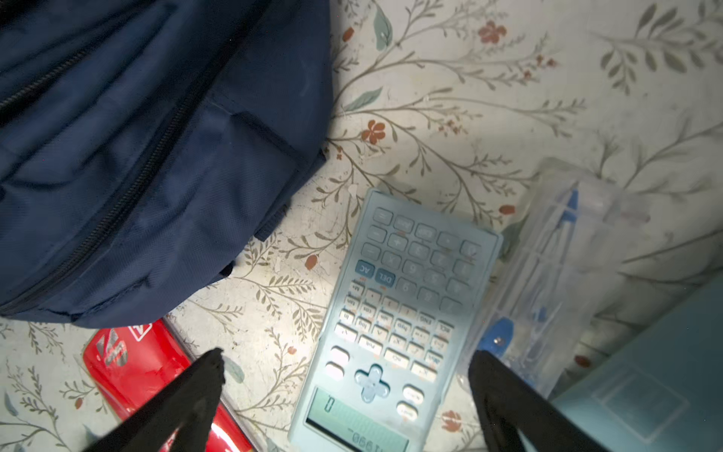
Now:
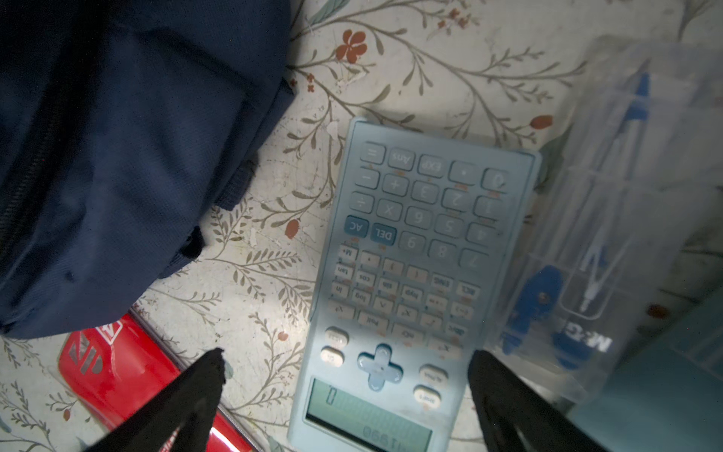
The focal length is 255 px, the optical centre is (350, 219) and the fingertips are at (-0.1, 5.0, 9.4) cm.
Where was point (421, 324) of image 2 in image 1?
[407, 351]
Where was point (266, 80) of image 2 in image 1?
[310, 152]
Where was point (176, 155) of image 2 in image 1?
[242, 203]
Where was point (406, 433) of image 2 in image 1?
[388, 441]
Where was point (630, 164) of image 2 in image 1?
[563, 251]
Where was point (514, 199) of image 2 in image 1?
[482, 265]
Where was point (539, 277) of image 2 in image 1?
[497, 325]
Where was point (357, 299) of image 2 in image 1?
[359, 326]
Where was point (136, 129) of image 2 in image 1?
[218, 183]
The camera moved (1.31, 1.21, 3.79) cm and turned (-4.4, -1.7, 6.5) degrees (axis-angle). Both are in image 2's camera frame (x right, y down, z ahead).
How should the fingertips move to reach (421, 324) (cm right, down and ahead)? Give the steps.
Match in image 1: (407, 351)
Lens distortion: small
With the camera's turn undone = (407, 351) rotated by (4.4, 1.7, -6.5) degrees = (426, 321)
Disparity in x = 426 - 421 = 5 px, too small to triangulate
Depth ≈ 11.7 cm
Right of the camera ≈ 3.3 cm
Down from the camera ≈ 4.5 cm
From the fingertips = (right, down, depth) - fingertips = (3.3, 4.5, 11.7) - (-0.1, 5.0, 9.4) = (3.4, -0.5, 2.3) cm
If I closed now, would that point be between the fingertips? no
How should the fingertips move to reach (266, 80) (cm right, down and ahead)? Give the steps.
Match in image 1: (310, 152)
Lens distortion: small
With the camera's turn undone = (310, 152) rotated by (4.4, 1.7, -6.5) degrees = (308, 136)
Disparity in y = 136 - 80 = 56 px
Pixels from centre = 136 - 219 = -83 px
Depth = (focal length × move down - pixels from centre × move ahead) / disparity = (255 × 1.21 - (-83) × 3.79) / 56 = (308.55 - (-314.57)) / 56 = 623.12 / 56 = 11.1 cm
Right of the camera ≈ -3.6 cm
Down from the camera ≈ -5.7 cm
From the fingertips = (right, down, depth) - fingertips = (-3.6, -5.7, 11.1) - (-0.1, 5.0, 9.4) = (-3.5, -10.7, 1.7) cm
If I closed now, would that point be between the fingertips? no
